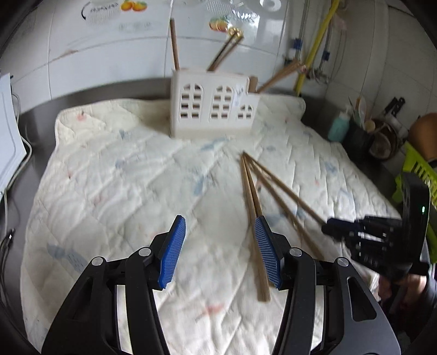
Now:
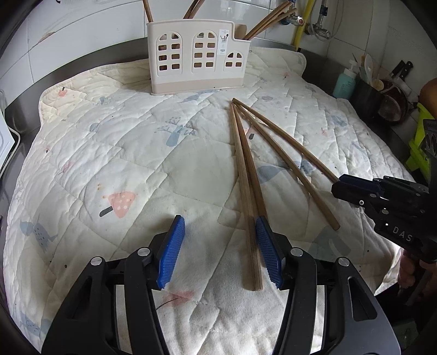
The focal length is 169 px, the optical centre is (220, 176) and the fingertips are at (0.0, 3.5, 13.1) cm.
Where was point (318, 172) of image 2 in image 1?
[310, 218]
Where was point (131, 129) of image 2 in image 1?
[159, 174]
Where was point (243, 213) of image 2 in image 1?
[255, 249]
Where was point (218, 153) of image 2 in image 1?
[235, 204]
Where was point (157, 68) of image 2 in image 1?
[179, 115]
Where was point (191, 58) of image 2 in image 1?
[209, 109]
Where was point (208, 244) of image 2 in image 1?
[233, 272]
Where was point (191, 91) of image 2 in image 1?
[207, 137]
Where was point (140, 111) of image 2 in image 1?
[164, 156]
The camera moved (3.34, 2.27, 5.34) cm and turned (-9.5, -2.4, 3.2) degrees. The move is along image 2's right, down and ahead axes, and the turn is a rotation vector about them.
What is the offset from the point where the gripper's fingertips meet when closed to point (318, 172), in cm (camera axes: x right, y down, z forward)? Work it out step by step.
Match in image 1: (310, 218)
Lens distortion: too large to triangulate
Depth by eye ≈ 17.3 cm
Right of the camera ≈ 11.5 cm
Down from the camera ≈ -0.4 cm
From the fingertips = (right, down, depth) − fingertips = (11.5, -0.4, 17.3) − (0.0, 3.5, 13.1) = (11.5, -3.9, 4.2) cm
If I closed now, would that point be between the fingertips? no
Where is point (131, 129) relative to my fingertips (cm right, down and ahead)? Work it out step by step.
Match in image 1: (159, 174)
Lens distortion: too large to triangulate
Depth by eye ≈ 19.6 cm
Right of the camera ≈ -11.8 cm
Down from the camera ≈ -6.2 cm
From the fingertips = (right, down, depth) − fingertips = (-11.8, -6.2, 19.6) − (0.0, 3.5, 13.1) = (-11.8, -9.7, 6.5) cm
If I closed now, would that point be between the fingertips? no
